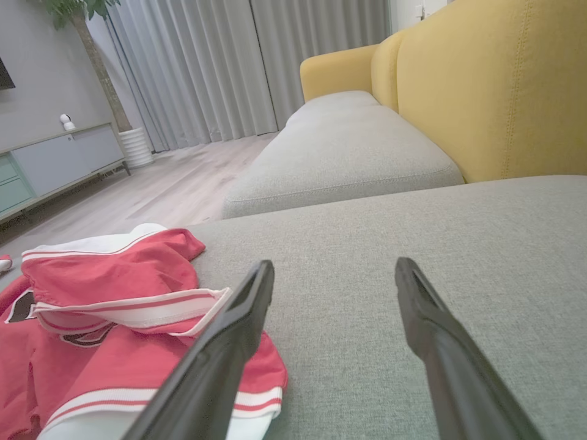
So how far away from us is the spot at (72, 148) in this picture? I need it in cm.
Answer: 253.5 cm
Could you estimate how far the spot at (455, 206) is from the camera? I need it in cm.
Answer: 35.4 cm
depth from camera for the yellow backrest at pixel (519, 92)
I need it in cm.
Answer: 47.3 cm
